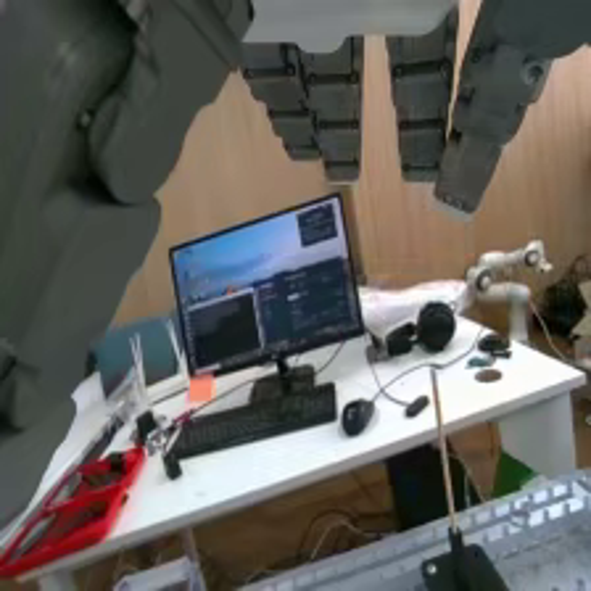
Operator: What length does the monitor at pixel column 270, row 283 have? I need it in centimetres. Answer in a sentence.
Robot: Tip to tip, the monitor at pixel column 270, row 283 measures about 53.4 centimeters.
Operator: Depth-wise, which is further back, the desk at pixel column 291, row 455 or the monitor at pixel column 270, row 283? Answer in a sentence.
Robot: Comparing the desk at pixel column 291, row 455 with the monitor at pixel column 270, row 283, the object at greater depth is the monitor.
